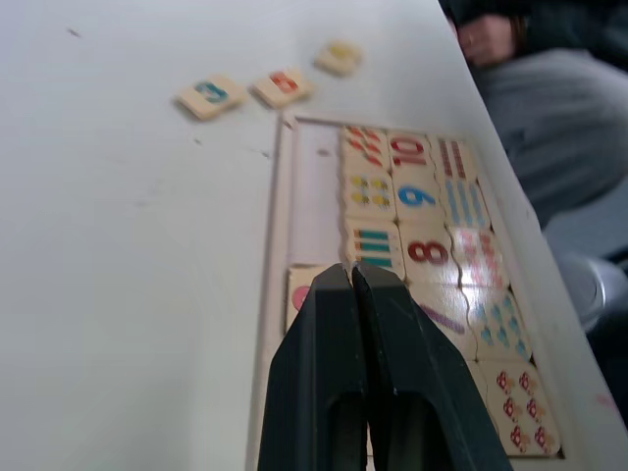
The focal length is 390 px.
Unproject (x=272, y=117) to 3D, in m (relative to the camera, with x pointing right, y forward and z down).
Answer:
(-0.026, 0.237, -0.072)

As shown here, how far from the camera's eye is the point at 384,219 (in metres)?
0.200

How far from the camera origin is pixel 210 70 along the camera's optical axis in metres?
0.253

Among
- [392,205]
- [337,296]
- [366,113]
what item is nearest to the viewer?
[337,296]

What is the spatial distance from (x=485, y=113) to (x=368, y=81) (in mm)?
89

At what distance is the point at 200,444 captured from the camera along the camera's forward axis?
5.16 inches

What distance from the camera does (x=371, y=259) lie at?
0.184 meters

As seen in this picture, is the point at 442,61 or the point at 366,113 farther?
the point at 442,61

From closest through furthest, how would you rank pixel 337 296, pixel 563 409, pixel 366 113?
1. pixel 337 296
2. pixel 563 409
3. pixel 366 113

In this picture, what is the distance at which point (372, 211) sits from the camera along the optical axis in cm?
20.2

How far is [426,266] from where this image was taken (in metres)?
0.187

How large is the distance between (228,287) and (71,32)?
0.215 meters

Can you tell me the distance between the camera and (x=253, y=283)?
171 millimetres

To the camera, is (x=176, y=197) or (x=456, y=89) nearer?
(x=176, y=197)

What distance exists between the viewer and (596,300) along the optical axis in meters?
0.320

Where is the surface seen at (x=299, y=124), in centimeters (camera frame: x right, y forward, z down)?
(-0.9, 23.7, -6.8)

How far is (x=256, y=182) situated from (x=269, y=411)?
0.159m

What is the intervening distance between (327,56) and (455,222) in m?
0.159

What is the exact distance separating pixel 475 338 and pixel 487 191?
0.100 metres

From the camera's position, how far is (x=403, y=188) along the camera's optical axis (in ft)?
0.707

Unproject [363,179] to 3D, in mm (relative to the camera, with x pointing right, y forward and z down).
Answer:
(27, 215, -31)

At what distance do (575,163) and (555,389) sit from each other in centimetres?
63.0

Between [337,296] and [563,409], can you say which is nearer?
[337,296]
